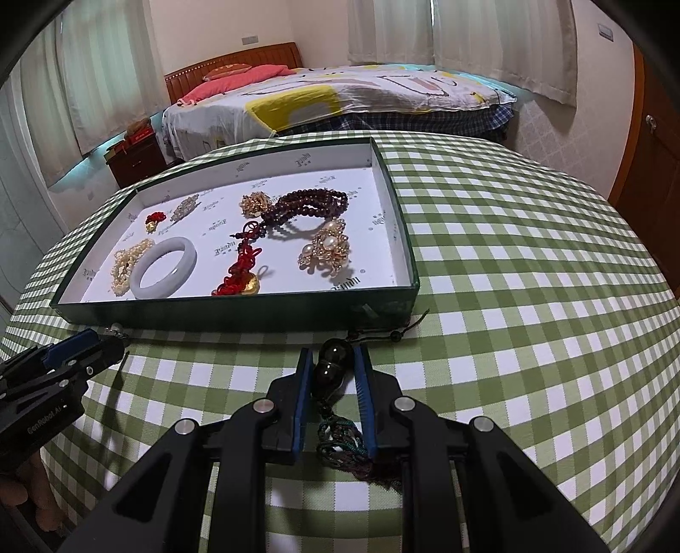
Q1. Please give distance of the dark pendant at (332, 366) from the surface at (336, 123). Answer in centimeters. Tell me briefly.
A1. roughly 59 cm

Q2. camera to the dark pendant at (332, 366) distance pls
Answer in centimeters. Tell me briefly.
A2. 12 cm from the camera.

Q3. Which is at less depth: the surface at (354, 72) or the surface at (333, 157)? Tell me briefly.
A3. The surface at (333, 157) is in front.

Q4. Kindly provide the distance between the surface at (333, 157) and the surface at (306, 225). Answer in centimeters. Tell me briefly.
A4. About 11 cm apart.

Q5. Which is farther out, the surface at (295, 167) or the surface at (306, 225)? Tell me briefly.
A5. That would be the surface at (295, 167).

